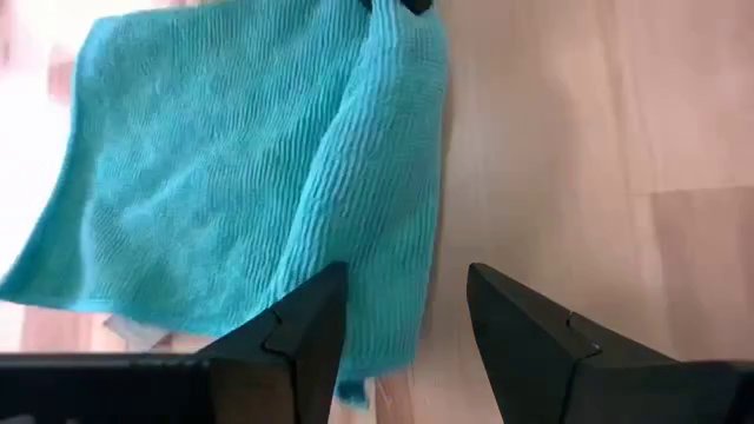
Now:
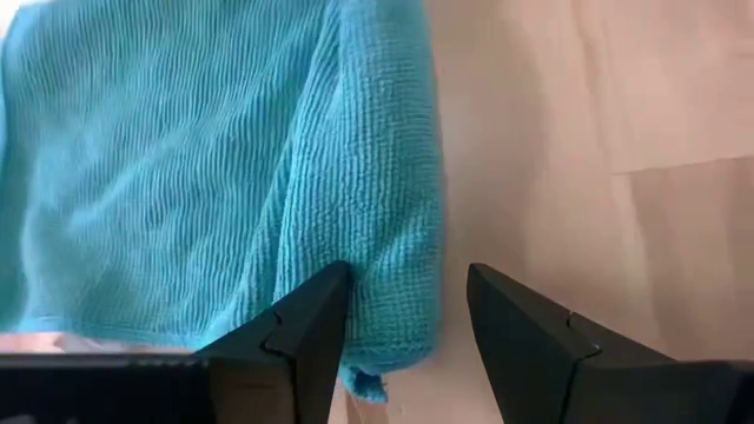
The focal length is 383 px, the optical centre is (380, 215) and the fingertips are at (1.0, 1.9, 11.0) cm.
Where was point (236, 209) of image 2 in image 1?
[274, 216]
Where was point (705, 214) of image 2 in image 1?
[723, 237]
